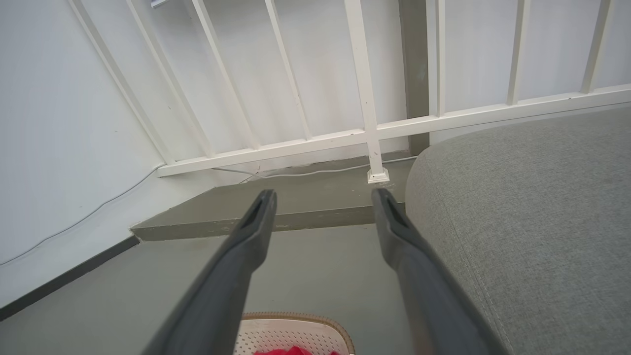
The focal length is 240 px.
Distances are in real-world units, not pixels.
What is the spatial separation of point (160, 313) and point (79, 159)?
598 mm

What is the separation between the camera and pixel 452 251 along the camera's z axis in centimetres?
26.8

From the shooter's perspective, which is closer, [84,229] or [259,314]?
[259,314]

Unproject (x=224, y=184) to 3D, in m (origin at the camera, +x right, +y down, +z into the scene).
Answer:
(-0.423, 0.036, 1.104)

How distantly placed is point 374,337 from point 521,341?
1.226 feet

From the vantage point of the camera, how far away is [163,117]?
0.899 meters

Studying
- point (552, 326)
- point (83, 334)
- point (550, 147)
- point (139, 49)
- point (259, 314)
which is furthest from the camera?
point (139, 49)

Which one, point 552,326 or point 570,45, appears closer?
point 552,326

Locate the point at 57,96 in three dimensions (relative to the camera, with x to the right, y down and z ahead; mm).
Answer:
(-811, -250, 711)

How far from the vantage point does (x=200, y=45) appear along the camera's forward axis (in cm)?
89.6

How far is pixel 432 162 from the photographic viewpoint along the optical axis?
400mm

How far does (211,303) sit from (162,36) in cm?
107.0

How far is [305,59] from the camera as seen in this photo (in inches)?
35.04

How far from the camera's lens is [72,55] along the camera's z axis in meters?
0.701

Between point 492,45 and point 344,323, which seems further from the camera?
point 492,45

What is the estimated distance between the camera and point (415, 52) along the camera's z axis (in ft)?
2.527

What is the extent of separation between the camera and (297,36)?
0.853 meters

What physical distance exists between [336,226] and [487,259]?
0.562 meters

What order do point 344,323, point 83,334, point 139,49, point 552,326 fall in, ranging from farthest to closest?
1. point 139,49
2. point 83,334
3. point 344,323
4. point 552,326

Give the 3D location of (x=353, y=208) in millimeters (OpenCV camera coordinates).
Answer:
(113, 97, 732)

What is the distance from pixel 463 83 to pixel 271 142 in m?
0.773

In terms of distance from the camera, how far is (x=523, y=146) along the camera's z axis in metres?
0.326

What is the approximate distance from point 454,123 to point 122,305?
1138 mm
